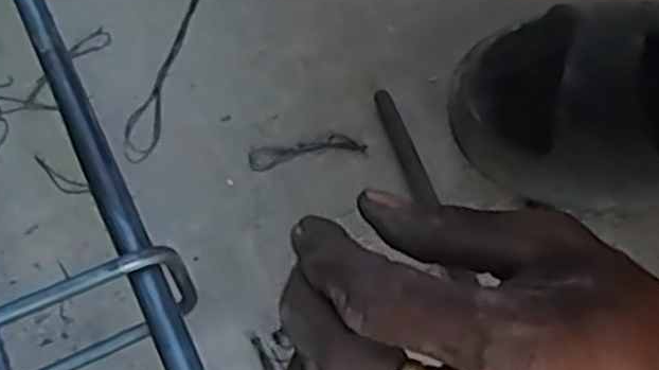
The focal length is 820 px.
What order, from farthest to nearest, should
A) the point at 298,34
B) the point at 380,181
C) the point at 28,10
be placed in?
the point at 298,34
the point at 380,181
the point at 28,10

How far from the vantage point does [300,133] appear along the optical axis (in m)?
0.440

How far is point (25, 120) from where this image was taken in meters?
0.436

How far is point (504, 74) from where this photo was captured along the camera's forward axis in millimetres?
413

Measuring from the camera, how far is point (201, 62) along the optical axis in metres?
0.455

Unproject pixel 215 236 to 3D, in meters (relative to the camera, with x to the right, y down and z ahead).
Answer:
(-0.057, 0.026, 0.413)

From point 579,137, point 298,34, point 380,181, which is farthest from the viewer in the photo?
point 298,34

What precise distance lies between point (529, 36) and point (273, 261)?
17.2 centimetres

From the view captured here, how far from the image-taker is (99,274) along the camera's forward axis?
243 millimetres

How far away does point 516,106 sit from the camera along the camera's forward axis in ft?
1.333

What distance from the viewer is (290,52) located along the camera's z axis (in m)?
0.465

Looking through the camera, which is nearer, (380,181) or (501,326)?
(501,326)

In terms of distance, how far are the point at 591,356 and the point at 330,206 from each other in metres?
0.231

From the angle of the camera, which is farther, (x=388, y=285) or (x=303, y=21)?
(x=303, y=21)

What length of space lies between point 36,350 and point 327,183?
0.530ft

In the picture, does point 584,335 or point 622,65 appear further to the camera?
point 622,65

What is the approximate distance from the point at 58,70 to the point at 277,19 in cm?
20.7

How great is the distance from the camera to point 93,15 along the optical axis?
0.468 metres

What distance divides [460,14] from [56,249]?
0.261 meters

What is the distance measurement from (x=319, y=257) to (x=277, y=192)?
20.6cm

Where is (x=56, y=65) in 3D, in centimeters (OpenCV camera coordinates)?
(-9.5, -4.2, 28.5)

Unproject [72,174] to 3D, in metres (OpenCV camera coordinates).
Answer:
(-0.132, -0.005, 0.420)

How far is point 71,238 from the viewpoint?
0.407 meters
